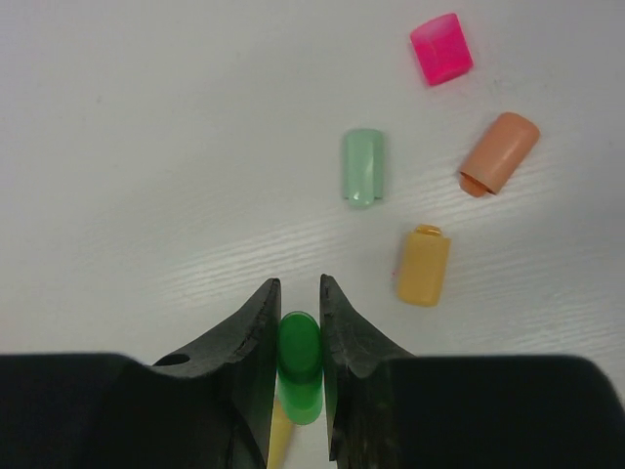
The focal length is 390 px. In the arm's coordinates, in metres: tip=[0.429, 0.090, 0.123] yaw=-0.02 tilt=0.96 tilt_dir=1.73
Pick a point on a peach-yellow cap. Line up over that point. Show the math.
Peach-yellow cap: at (513, 136)
Where the gripper would land: (344, 277)
Error right in the image ≈ 0.095 m
Error up in the image ≈ 0.074 m
Image right, in the arm's axes = (cos(yaw), sin(yaw)) = (cos(-0.02), sin(-0.02)) = (1.000, -0.020)
Image up, in the arm's axes = (-sin(yaw), cos(yaw)) = (0.020, 1.000)
Move = error right * image right + error up * image up = 0.095 * (1.000, -0.020) + 0.074 * (0.020, 1.000) = (0.096, 0.072) m
Target = tip + move = (0.429, 0.090) + (0.096, 0.072) = (0.525, 0.162) m
Distance to move = sqrt(0.096^2 + 0.072^2) = 0.120 m
Lined up to begin with (within 0.02 m)? 0.120 >= 0.02, so no
